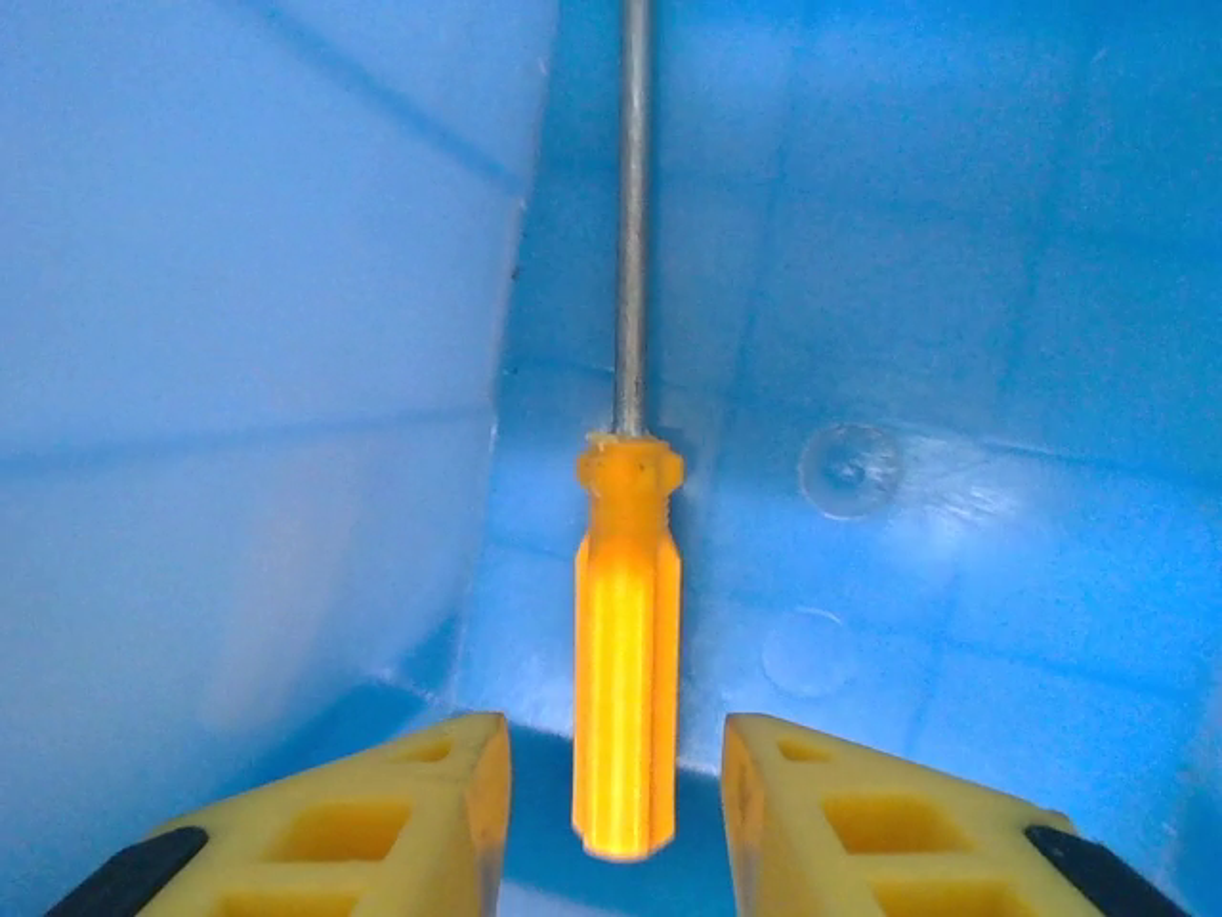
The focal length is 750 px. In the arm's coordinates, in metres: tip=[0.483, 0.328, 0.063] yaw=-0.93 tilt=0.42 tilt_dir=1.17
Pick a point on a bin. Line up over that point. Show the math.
Bin: pixel (249, 287)
Spot straight below the gripper: (651, 675)
Gap right in the picture ≈ -0.031 m
Gap up in the picture ≈ 0.054 m
Picture right, in the arm's axes = (cos(yaw), sin(yaw)) = (cos(-0.93), sin(-0.93)) = (0.598, -0.802)
Picture up, in the arm's axes = (-sin(yaw), cos(yaw)) = (0.802, 0.598)
Move = gap right × picture right + gap up × picture up = -0.031 × (0.598, -0.802) + 0.054 × (0.802, 0.598) = (0.025, 0.057) m
New position = tip + move = (0.483, 0.328) + (0.025, 0.057) = (0.508, 0.385) m
Length of the move = √(0.025² + 0.057²) = 0.062 m
Lined up already (within 0.02 m)? 0.062 ≥ 0.02, so no
